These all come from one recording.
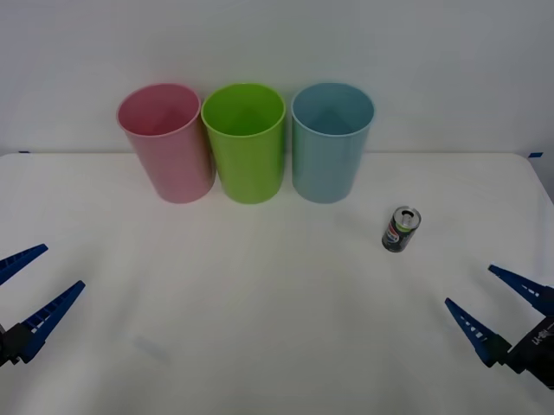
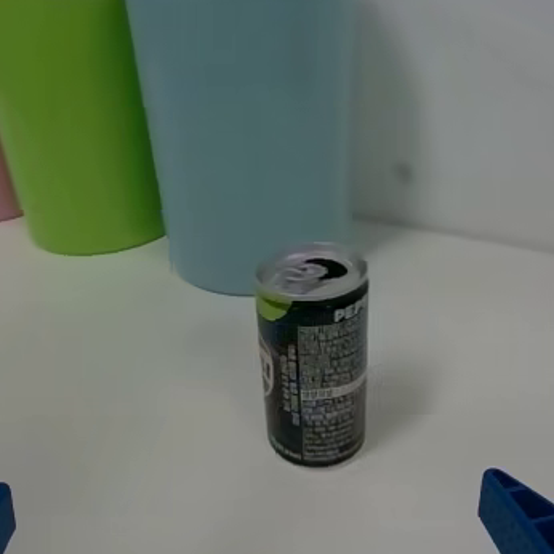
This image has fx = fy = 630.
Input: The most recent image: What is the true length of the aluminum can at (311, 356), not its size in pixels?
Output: around 11.0 centimetres
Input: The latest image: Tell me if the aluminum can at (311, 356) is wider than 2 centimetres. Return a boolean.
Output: true
